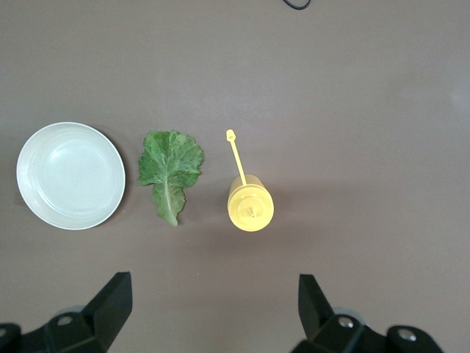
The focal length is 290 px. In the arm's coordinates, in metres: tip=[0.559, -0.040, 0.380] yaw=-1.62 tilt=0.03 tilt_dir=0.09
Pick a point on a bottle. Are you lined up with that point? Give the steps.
Bottle: at (250, 207)
Where the gripper would land: (227, 208)
Error right in the picture ≈ 0.029 m
Error up in the picture ≈ 0.003 m
Picture right, in the arm's axes = (cos(yaw), sin(yaw)) = (cos(-1.62), sin(-1.62)) = (-0.049, -0.999)
Picture up, in the arm's axes = (-sin(yaw), cos(yaw)) = (0.999, -0.049)
Move = error right · picture right + error up · picture up = 0.029 · (-0.049, -0.999) + 0.003 · (0.999, -0.049) = (0.002, -0.029) m
Target = tip + move = (0.559, -0.040) + (0.002, -0.029) = (0.561, -0.069) m
Length of the move = √(0.002² + (-0.029)²) = 0.029 m
Lined up (within 0.02 m)? 0.029 ≥ 0.02, so no
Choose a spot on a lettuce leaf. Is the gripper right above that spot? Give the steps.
Lettuce leaf: at (170, 171)
Where the gripper would land: (227, 208)
Error right in the picture ≈ -0.108 m
Error up in the picture ≈ 0.042 m
Picture right, in the arm's axes = (cos(yaw), sin(yaw)) = (cos(-1.62), sin(-1.62)) = (-0.049, -0.999)
Picture up, in the arm's axes = (-sin(yaw), cos(yaw)) = (0.999, -0.049)
Move = error right · picture right + error up · picture up = -0.108 · (-0.049, -0.999) + 0.042 · (0.999, -0.049) = (0.047, 0.106) m
Target = tip + move = (0.559, -0.040) + (0.047, 0.106) = (0.606, 0.066) m
Length of the move = √(0.047² + 0.106²) = 0.116 m
Lined up (within 0.02 m)? 0.116 ≥ 0.02, so no
